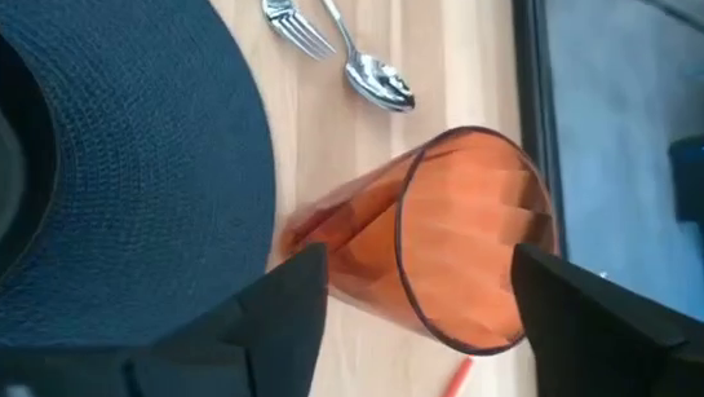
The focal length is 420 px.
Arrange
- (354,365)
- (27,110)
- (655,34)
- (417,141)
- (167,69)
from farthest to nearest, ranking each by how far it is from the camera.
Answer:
(655,34) → (417,141) → (354,365) → (167,69) → (27,110)

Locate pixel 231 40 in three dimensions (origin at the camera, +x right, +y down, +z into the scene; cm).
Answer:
(-7.5, -9.9, 26.9)

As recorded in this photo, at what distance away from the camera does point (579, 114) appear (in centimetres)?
214.0

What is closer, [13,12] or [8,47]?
[8,47]

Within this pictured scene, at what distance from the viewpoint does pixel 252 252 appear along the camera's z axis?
0.864 feet

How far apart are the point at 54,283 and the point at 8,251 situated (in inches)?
0.96

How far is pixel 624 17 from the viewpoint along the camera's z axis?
2495mm

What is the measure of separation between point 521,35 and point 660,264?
2.68 metres

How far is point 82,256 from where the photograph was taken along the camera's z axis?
0.22 meters

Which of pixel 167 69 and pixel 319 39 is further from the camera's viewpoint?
pixel 319 39

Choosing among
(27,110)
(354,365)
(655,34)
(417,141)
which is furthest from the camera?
(655,34)

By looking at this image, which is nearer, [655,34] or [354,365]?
[354,365]

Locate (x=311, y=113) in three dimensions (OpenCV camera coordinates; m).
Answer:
(-0.027, -0.060, 0.296)

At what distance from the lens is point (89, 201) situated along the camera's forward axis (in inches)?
8.78

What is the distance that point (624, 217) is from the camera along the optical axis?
2255mm

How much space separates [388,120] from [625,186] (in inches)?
98.39

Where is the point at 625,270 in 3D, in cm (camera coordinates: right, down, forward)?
(150.1, 39.6, 220.2)

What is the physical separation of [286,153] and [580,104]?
2.30 meters

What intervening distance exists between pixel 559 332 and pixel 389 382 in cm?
26.2

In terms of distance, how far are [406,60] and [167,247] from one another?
230 mm

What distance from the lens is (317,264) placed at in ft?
0.30

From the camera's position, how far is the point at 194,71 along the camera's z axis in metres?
0.26

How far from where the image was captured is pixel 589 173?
2.12 meters
